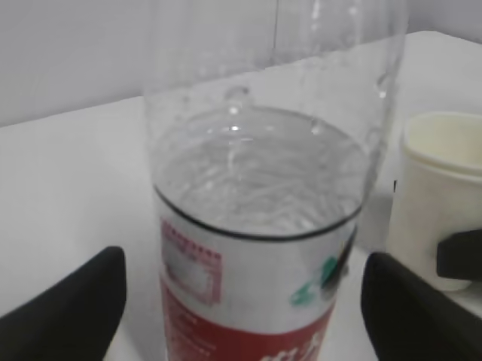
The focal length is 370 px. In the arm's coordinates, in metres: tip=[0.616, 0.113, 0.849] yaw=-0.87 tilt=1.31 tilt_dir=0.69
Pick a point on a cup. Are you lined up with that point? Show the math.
Cup: at (437, 195)
Going straight down, the gripper lands: below the picture
Offset right in the picture ≈ 0.098 m
Offset up in the picture ≈ 0.066 m
Picture right, in the arm's axes = (cos(yaw), sin(yaw)) = (cos(-0.87), sin(-0.87)) = (0.645, -0.764)
Picture up, in the arm's axes = (-sin(yaw), cos(yaw)) = (0.764, 0.645)
Move = offset right * picture right + offset up * picture up = 0.098 * (0.645, -0.764) + 0.066 * (0.764, 0.645) = (0.114, -0.032) m
Goal = tip + move = (0.616, 0.113) + (0.114, -0.032) = (0.730, 0.081) m
Length of the move = sqrt(0.114^2 + (-0.032)^2) = 0.118 m
Lined up (within 0.02 m)? 0.118 >= 0.02, so no
